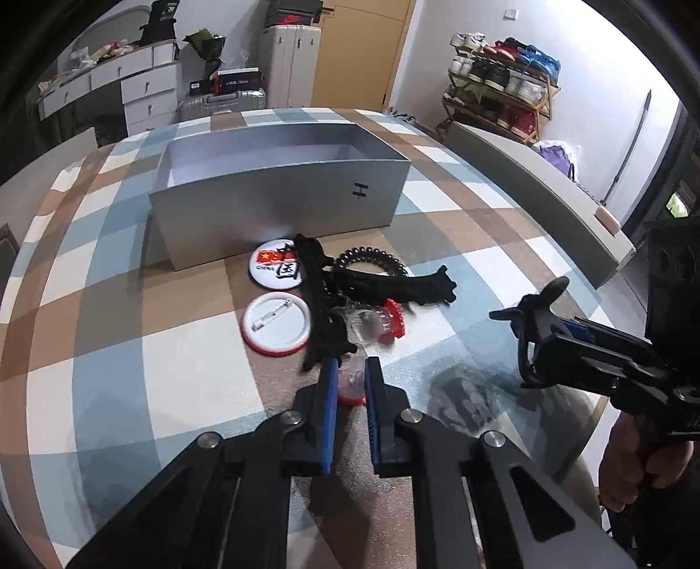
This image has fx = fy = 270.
[request] What's the 3D distance the grey bench at pixel (547, 183) to the surface at (299, 443)?
[reply] around 49.4 cm
[request] Estimate how far from the lens the grey bench at pixel (547, 183) is.
[reply] around 33.2 cm
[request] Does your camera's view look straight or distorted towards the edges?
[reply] Distorted, like a wide-angle lens
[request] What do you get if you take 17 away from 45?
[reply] 28
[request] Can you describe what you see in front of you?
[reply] A table with a brown, blue and white checked cloth holds an open silver box, two round badges, black hair ties and small clear items with red edges, with grippers in the foreground and a shoe rack and suitcases behind.
